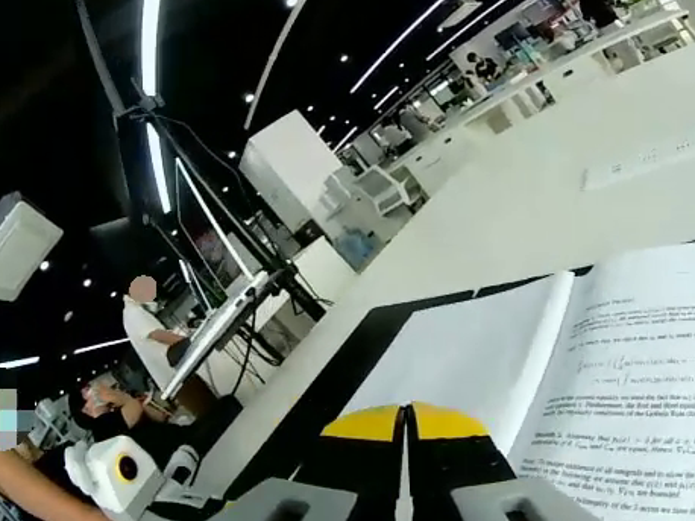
The actual distance between the spot at (407,295) and the folder at (355,351) is close to 9.3 centimeters.
The camera's distance to the folder at (355,351) comes out to 36.2 centimeters.
Seen from the camera, the spot at (562,108) lies at a depth of 58.5 centimeters.
The spot at (460,176) and the spot at (191,189) are 59.6 centimeters apart.
The distance between the lens and the spot at (191,189) is 47.7 centimeters.
Between the spot at (249,113) and the spot at (594,394), the distance is 475.1 centimeters.
The spot at (616,328) sits 11.1 centimeters from the camera.
